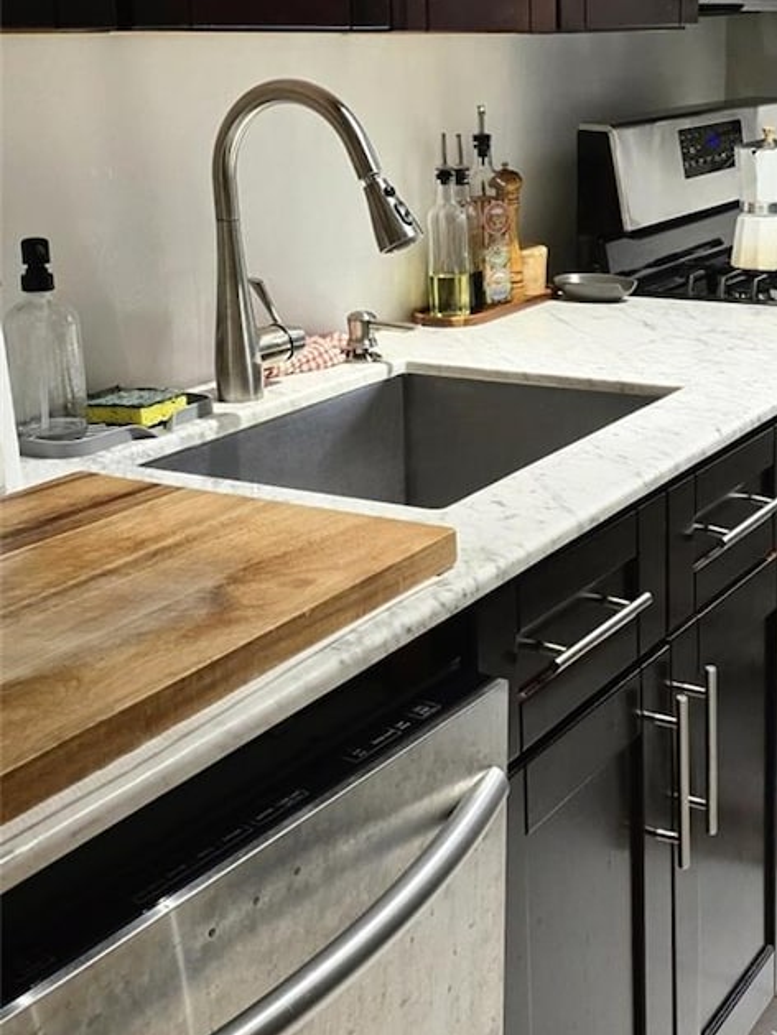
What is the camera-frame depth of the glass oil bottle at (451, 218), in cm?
174.3
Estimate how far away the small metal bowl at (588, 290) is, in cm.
185.4
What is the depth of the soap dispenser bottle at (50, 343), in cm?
116.9
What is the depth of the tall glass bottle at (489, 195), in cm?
178.9
